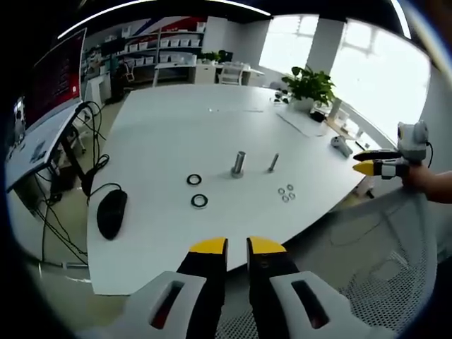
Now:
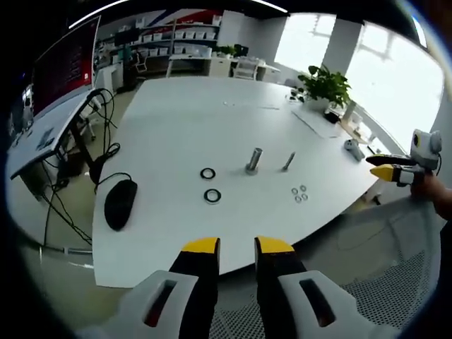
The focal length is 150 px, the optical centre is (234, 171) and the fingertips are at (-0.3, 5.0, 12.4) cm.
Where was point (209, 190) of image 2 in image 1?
[195, 195]
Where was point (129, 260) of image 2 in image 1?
[124, 269]
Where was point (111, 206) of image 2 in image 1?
[103, 215]
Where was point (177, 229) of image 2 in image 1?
[167, 236]
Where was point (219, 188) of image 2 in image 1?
[206, 193]
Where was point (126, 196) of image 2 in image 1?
[117, 205]
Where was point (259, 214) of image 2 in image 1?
[247, 216]
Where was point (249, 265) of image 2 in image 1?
[241, 266]
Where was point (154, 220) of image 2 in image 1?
[145, 228]
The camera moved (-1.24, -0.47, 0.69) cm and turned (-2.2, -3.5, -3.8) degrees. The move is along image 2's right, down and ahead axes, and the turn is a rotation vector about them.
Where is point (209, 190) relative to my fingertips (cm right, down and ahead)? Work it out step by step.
Same point in image 1: (195, 195)
Lens distortion: small
Without the rotation = (195, 195) rotated by (2.2, 3.5, 3.8) degrees = (204, 187)
Shift in x = 204 - 209 = -5 px, too small to triangulate
Depth ≈ 31.6 cm
Right of the camera ≈ -5.5 cm
Down from the camera ≈ 4.0 cm
Offset = (right, down, depth) - fingertips = (-5.5, 4.0, 31.6) - (-0.3, 5.0, 12.4) = (-5.2, -1.0, 19.2) cm
Is that point where the fingertips would close? no
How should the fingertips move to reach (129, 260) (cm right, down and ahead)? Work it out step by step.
Same point in image 1: (124, 269)
Lens distortion: too large to triangulate
Depth ≈ 17.8 cm
Right of the camera ≈ -18.5 cm
Down from the camera ≈ 15.7 cm
Offset = (right, down, depth) - fingertips = (-18.5, 15.7, 17.8) - (-0.3, 5.0, 12.4) = (-18.2, 10.7, 5.4) cm
Is that point where the fingertips would close? no
